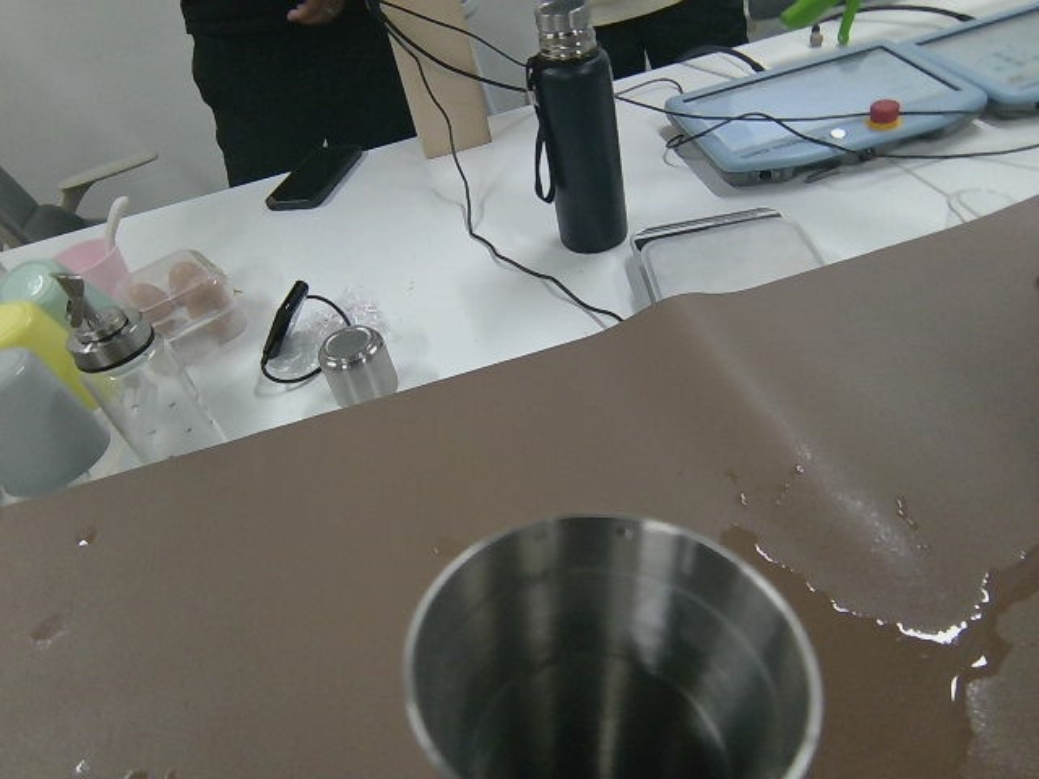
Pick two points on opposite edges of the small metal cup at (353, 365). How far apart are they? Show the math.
Actual size ≈ 5.3 cm
Edges: (325, 376), (386, 353)
Size in the image = √((386 - 325)² + (376 - 353)²) = 65 px
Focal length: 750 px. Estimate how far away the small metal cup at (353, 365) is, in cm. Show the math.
Distance from the camera = focal length · actual size / size in the image = 750 · 5.3 / 65 = 61.2 cm
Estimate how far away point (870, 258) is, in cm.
50.3
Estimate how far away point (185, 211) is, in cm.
101.9
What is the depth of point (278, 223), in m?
0.94
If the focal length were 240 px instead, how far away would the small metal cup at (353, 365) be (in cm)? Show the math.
Distance from the camera = focal length · actual size / size in the image = 240 · 5.3 / 65 = 19.6 cm
